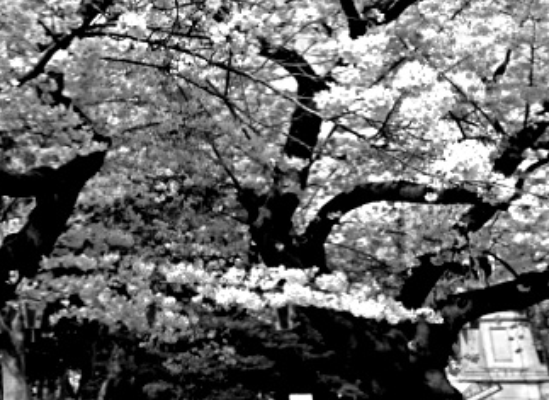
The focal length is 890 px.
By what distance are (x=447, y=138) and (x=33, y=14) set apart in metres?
3.54

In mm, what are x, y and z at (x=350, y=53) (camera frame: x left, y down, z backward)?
(-572, -1102, -6707)

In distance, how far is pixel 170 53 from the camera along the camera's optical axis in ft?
20.9

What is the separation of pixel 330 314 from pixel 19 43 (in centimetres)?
472

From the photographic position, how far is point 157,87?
8175mm

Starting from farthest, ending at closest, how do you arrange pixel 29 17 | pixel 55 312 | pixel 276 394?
pixel 276 394 → pixel 55 312 → pixel 29 17

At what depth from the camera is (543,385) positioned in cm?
2146

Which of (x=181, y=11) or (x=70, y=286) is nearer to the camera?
(x=181, y=11)

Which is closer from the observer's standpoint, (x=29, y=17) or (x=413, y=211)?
(x=29, y=17)

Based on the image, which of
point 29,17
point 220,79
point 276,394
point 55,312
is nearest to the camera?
point 29,17

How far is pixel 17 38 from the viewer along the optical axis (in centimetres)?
555

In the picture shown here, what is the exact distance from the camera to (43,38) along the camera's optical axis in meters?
6.13

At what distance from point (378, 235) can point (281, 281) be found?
342 cm

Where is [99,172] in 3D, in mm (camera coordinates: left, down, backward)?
(1937, -298, -9677)

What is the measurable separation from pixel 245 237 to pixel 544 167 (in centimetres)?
365

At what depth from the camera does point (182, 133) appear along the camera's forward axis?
8818 millimetres

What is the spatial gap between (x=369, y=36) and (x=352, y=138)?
4.49ft

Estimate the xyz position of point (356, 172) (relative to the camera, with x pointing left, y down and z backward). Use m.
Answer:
(-0.84, -0.29, -9.37)

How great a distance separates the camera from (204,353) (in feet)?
74.0

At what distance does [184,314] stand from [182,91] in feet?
14.5

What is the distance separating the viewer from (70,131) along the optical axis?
8.21 m

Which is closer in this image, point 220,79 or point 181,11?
point 181,11

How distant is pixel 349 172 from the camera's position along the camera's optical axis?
941 centimetres
